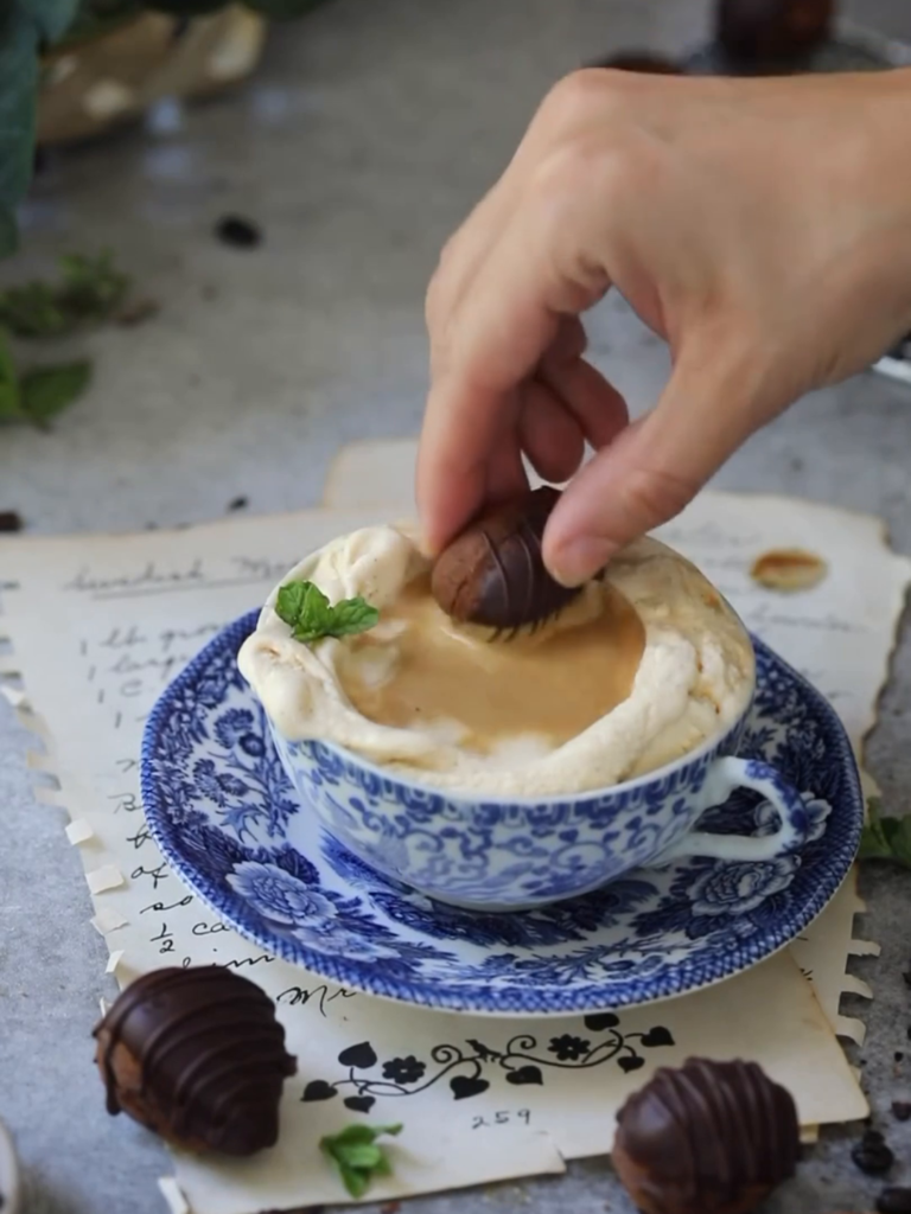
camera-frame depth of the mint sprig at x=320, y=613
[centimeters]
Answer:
48.7 centimeters
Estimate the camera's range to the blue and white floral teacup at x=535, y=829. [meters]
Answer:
0.464 meters
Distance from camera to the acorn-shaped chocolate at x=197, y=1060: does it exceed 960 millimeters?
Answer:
No
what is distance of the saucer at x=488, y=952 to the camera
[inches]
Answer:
19.2 inches
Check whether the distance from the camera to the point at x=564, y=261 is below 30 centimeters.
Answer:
No
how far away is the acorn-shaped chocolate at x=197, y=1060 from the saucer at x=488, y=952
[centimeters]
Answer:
7.1 centimeters
